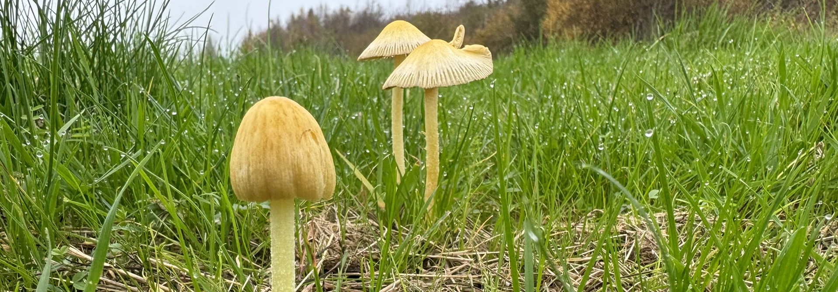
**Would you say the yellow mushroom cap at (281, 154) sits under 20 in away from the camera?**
yes

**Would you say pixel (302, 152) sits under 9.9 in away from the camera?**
yes

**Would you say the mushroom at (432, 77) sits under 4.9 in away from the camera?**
no

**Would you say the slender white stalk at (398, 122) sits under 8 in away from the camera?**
no

